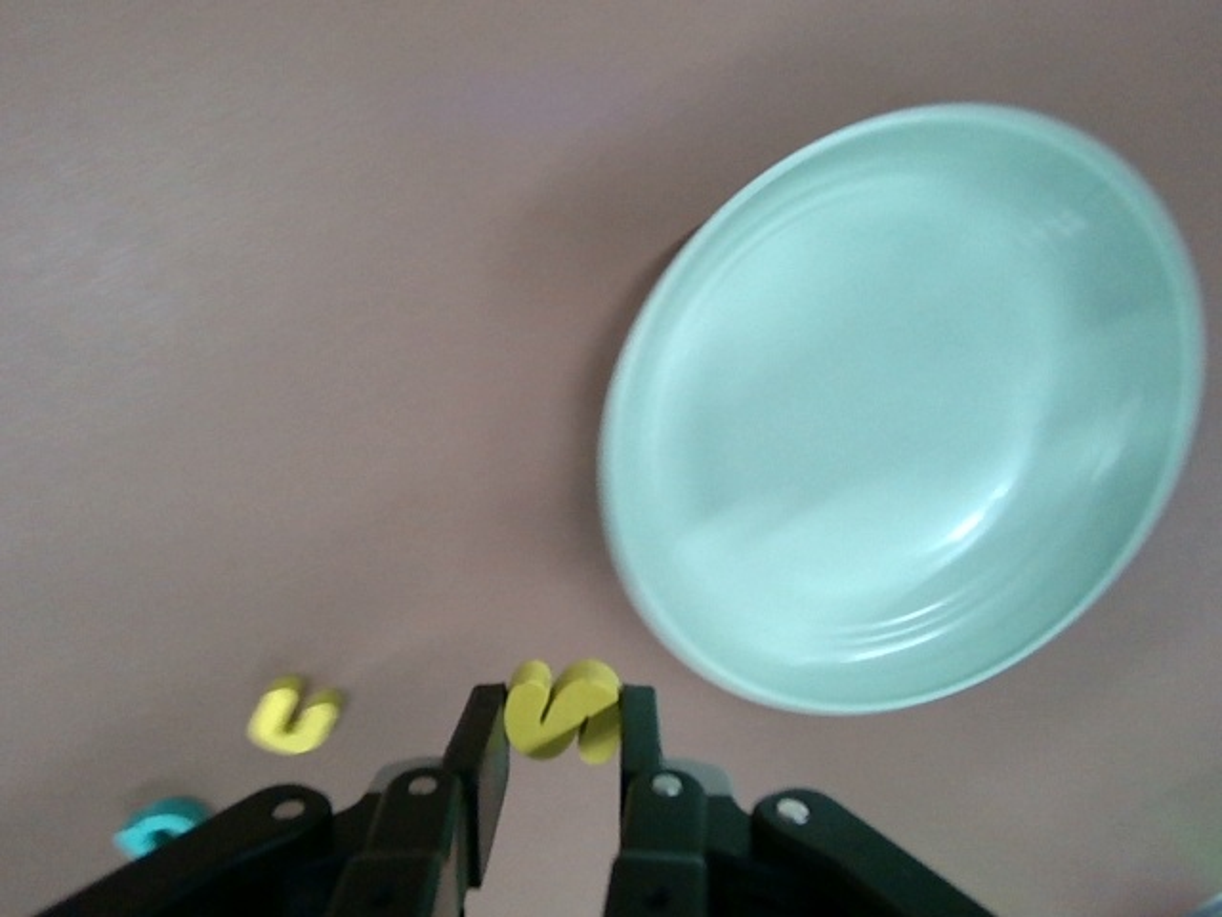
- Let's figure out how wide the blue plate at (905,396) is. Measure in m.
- The real width of the blue plate at (905,396) is roughly 0.199m.
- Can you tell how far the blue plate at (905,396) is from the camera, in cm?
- The blue plate at (905,396) lies at roughly 24.9cm from the camera.
